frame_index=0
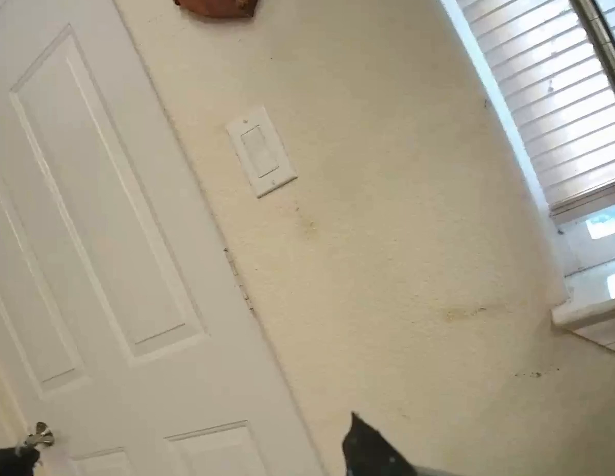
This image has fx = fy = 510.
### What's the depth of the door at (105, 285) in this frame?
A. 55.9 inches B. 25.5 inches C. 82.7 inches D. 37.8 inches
D

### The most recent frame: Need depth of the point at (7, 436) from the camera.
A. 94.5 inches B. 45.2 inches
B

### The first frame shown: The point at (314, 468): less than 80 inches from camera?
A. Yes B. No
A

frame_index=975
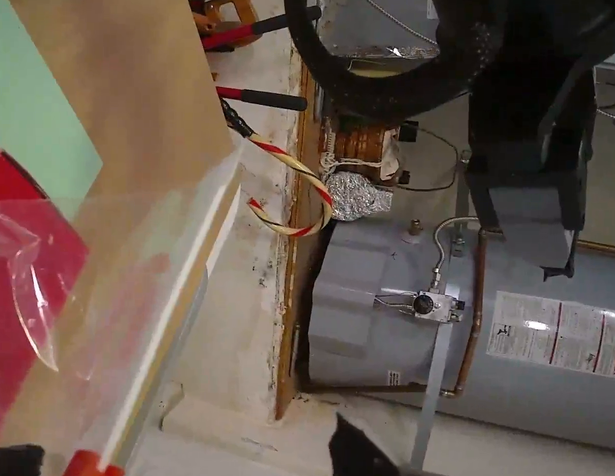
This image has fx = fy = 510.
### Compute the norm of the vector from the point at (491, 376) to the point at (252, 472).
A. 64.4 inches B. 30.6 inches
B

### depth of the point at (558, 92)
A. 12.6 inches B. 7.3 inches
B

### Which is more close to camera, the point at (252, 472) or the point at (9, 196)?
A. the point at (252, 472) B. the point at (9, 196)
B

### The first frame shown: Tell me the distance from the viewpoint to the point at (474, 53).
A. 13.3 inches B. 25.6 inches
B

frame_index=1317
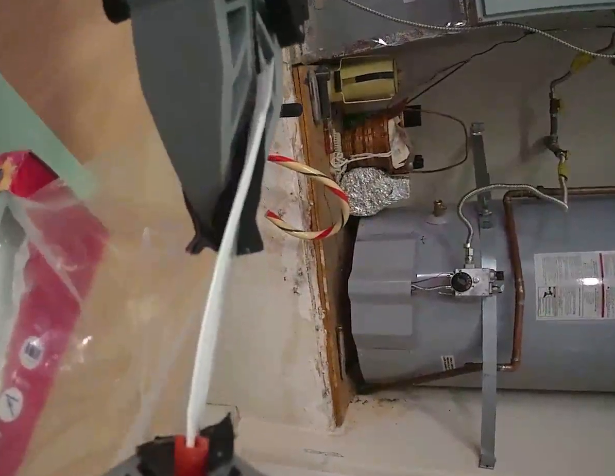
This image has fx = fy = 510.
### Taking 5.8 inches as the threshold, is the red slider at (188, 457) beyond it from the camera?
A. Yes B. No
B

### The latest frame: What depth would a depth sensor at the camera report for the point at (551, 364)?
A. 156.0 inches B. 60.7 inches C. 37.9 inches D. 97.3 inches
B

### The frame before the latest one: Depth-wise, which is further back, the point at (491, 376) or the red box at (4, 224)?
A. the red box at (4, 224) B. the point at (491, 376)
B

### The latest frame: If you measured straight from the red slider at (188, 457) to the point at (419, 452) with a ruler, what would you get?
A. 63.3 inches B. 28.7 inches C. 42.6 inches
A

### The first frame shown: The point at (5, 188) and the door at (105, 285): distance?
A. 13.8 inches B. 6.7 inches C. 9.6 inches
A

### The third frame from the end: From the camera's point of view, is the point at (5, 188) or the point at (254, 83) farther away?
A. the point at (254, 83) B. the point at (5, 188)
B

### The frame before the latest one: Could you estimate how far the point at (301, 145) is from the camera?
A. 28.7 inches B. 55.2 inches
B

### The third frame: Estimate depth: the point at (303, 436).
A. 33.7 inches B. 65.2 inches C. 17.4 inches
B

